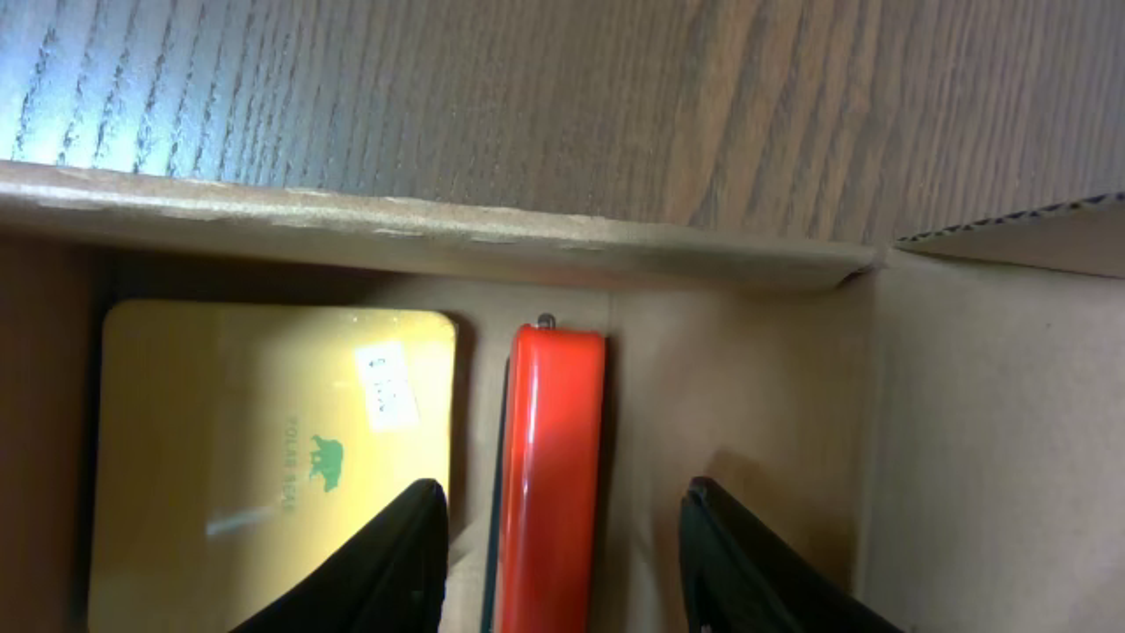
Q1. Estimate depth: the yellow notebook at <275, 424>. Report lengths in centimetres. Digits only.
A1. 14.0

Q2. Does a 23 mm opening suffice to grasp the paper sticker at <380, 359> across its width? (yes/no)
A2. Yes

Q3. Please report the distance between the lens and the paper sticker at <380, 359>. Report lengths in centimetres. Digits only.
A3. 14.5

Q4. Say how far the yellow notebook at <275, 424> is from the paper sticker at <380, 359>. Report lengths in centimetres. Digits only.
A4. 3.0

